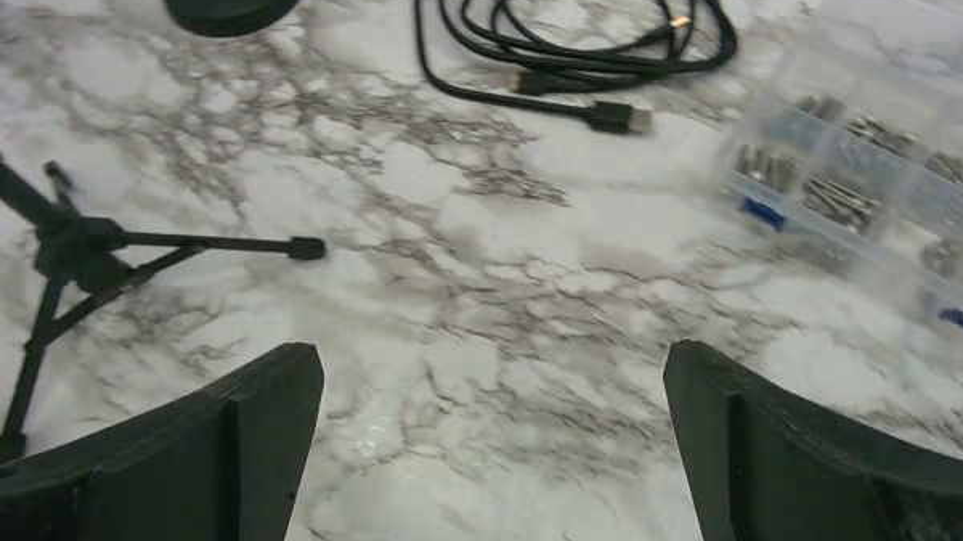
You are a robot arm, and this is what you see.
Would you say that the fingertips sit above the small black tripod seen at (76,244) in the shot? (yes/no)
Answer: No.
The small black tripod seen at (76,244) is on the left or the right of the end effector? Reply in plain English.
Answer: For alignment with the small black tripod seen at (76,244), the direction of travel is left.
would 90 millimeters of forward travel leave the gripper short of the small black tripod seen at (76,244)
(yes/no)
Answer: Yes
